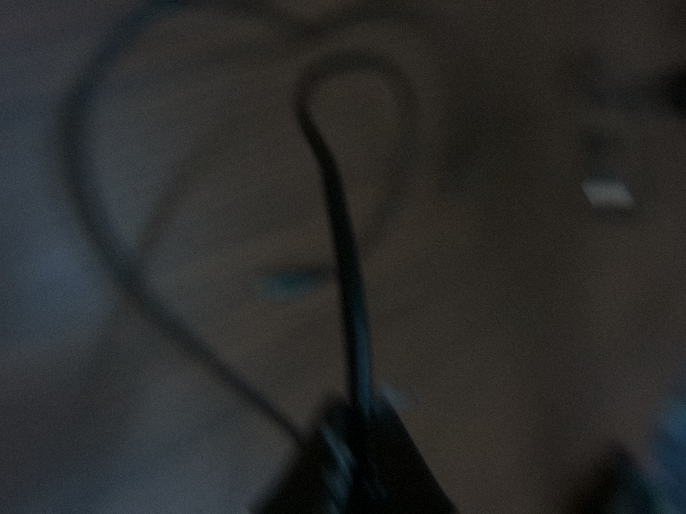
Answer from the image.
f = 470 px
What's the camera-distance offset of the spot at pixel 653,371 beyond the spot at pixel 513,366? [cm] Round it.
20 cm.
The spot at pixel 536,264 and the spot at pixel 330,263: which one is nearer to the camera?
The spot at pixel 330,263.
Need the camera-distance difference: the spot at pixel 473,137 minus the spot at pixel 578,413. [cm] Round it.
-8 cm.
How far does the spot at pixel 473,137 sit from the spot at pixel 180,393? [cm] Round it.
30 cm.
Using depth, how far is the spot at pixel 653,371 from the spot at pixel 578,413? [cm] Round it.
22 cm.
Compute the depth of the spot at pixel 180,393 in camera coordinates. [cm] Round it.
23 cm.
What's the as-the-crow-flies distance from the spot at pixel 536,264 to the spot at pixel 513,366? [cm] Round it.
10 cm.
